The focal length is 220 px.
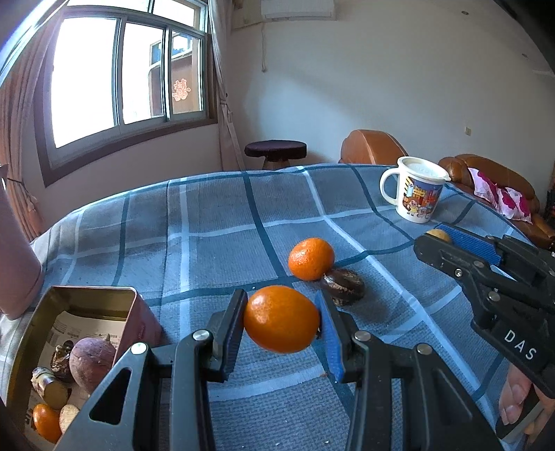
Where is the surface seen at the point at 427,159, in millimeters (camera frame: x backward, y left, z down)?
(-2043, -1802, -835)

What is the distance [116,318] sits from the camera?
0.514 ft

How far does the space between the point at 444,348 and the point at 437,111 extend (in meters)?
2.761

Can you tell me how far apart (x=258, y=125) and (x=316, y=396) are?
102.43 inches

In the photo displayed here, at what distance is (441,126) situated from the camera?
1.784 metres

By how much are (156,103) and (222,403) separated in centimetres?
188.9

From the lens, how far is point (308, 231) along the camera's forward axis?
0.296 metres

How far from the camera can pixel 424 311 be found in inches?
6.08

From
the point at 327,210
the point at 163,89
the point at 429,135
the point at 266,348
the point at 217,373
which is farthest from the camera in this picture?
the point at 429,135

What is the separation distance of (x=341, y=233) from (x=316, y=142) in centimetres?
228.8

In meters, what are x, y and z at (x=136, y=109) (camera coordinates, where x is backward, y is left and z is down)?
(-1.131, 1.014, -0.862)

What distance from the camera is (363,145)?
1.255 metres

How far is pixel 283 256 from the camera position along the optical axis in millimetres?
252

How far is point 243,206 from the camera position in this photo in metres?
0.319

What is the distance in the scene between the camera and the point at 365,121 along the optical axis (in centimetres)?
206.0

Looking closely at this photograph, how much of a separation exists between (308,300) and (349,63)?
257.3 centimetres

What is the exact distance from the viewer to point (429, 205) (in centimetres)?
29.7

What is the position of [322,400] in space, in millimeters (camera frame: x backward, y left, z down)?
(-108, -31, 120)

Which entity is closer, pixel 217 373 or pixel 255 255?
pixel 217 373

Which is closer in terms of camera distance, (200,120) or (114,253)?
(114,253)

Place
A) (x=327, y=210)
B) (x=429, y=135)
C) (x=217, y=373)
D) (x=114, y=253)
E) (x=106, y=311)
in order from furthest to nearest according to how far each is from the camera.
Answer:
(x=429, y=135) > (x=327, y=210) > (x=114, y=253) > (x=106, y=311) > (x=217, y=373)

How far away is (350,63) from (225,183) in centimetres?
239.2

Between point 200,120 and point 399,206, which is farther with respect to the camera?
point 200,120
